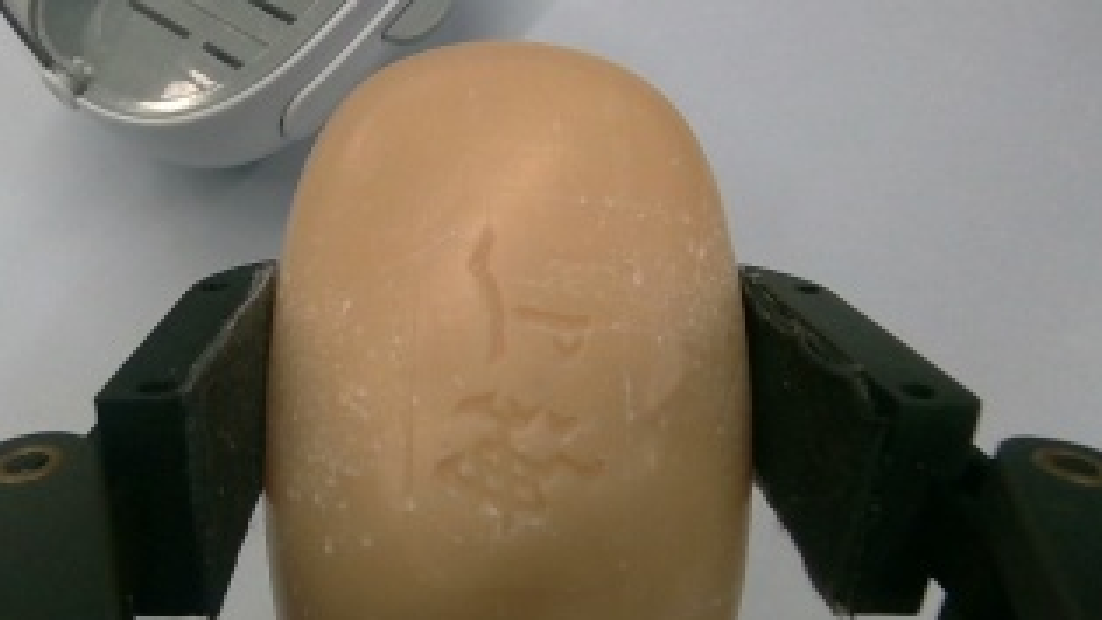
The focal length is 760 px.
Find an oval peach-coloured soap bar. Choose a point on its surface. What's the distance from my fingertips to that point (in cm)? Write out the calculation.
Where the fingertips would meet: pixel (488, 303), depth ~ 10.8 cm
Oval peach-coloured soap bar: pixel (509, 481), depth ~ 7.7 cm
Forward = object depth - fingertip depth = 7.7 - 10.8 = -3.1 cm
Right of the fingertips ~ 0.1 cm
Down from the fingertips ~ 1.9 cm
Straight-line distance = sqrt(forward**2 + right**2 + down**2) = sqrt((-3.1)**2 + 0.1**2 + 1.9**2) = 3.6 cm
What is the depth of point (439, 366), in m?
0.081
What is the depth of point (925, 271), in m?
0.206
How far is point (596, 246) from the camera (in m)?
0.086
